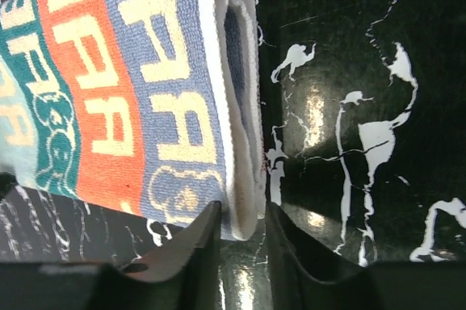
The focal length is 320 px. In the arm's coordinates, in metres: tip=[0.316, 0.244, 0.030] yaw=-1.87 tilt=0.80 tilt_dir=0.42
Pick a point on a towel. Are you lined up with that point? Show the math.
Towel: at (122, 105)
Going straight down, the gripper lands at: (242, 210)
Error right in the picture ≈ -0.080 m
Error up in the picture ≈ 0.044 m
Picture right, in the arm's axes = (cos(yaw), sin(yaw)) = (cos(-1.87), sin(-1.87)) = (-0.295, -0.956)
Picture up, in the arm's axes = (-sin(yaw), cos(yaw)) = (0.956, -0.295)
Move = error right × picture right + error up × picture up = -0.080 × (-0.295, -0.956) + 0.044 × (0.956, -0.295) = (0.066, 0.064) m
Target = tip + move = (0.316, 0.244) + (0.066, 0.064) = (0.382, 0.308) m
Length of the move = √(0.066² + 0.064²) = 0.092 m
Lined up (within 0.02 m)? 0.092 ≥ 0.02, so no
